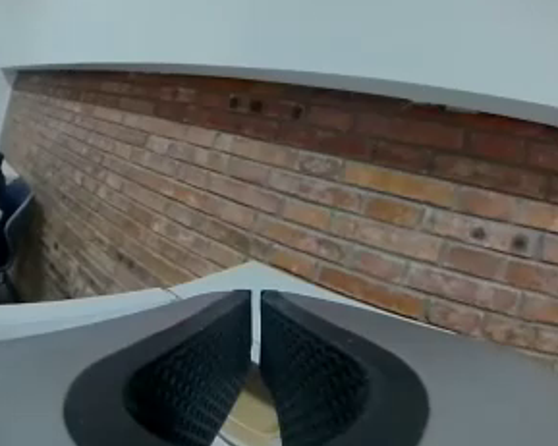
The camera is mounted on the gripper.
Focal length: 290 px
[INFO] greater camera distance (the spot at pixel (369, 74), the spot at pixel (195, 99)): The spot at pixel (195, 99)
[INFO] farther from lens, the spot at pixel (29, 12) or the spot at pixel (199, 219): The spot at pixel (29, 12)
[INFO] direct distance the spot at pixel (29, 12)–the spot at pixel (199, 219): 2075 millimeters
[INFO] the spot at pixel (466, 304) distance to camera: 554 millimeters
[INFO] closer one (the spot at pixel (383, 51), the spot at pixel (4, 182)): The spot at pixel (383, 51)
